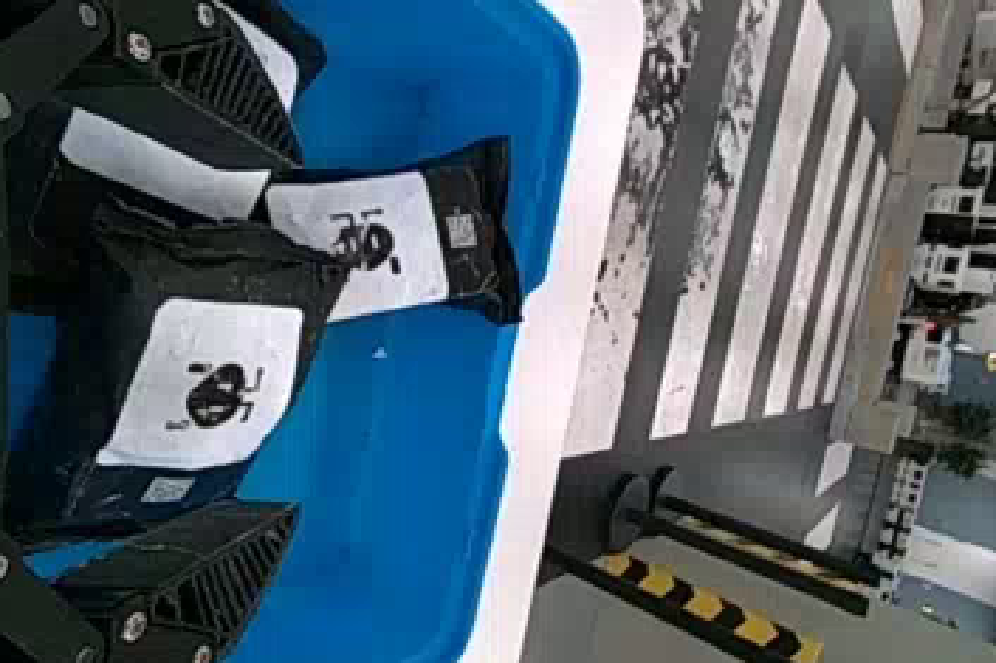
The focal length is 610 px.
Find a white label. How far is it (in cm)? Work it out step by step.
Pixel: (371, 215)
Edge pixels: (346, 182), (370, 312)
Size in pixels = √((370 - 346)² + (312 - 182)²) = 132 px
Actual size ≈ 5.2 cm
Distance from the camera = focal length · actual size / size in pixels = 610 · 5.2 / 132 = 24.0 cm
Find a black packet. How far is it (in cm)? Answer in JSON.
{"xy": [193, 323], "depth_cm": 17.9}
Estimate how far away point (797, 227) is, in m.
3.600
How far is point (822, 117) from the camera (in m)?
3.535
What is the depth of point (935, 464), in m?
11.033
